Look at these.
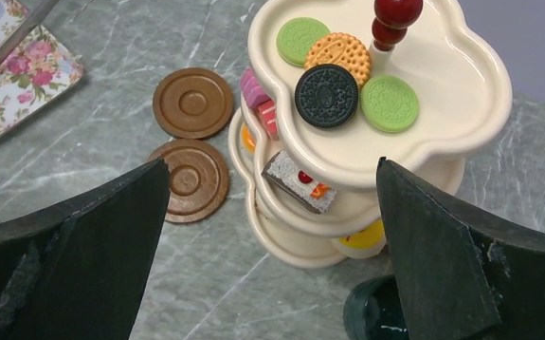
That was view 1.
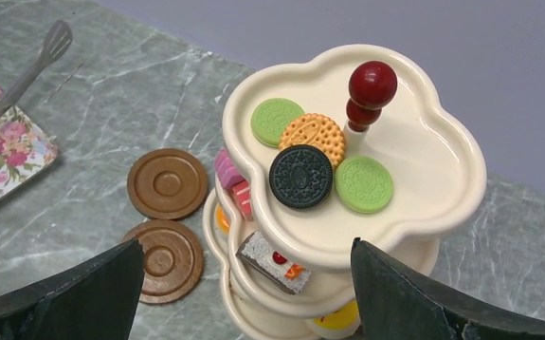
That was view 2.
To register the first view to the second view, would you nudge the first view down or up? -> down
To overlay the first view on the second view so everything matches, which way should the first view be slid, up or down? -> down
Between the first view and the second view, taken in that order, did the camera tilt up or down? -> up
